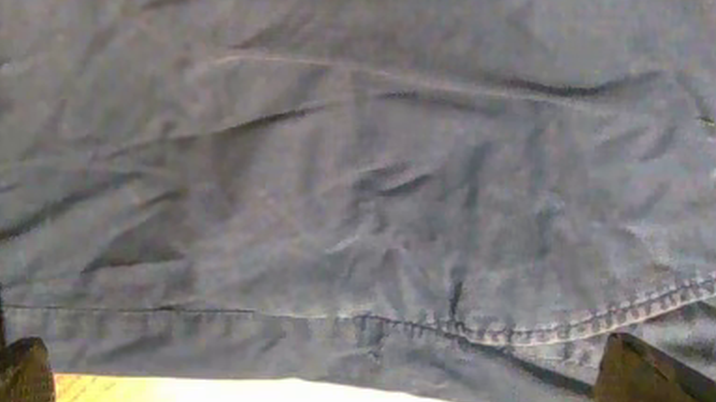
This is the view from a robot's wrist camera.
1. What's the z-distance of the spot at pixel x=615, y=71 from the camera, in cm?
24.0 centimeters
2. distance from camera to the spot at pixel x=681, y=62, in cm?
24.2 centimeters
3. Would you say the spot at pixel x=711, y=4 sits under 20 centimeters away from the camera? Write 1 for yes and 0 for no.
0
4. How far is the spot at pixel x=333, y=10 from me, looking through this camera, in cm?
22.3 centimeters
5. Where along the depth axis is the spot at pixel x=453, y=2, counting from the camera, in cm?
22.8 centimeters
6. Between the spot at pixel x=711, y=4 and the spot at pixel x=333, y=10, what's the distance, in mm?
147 millimeters
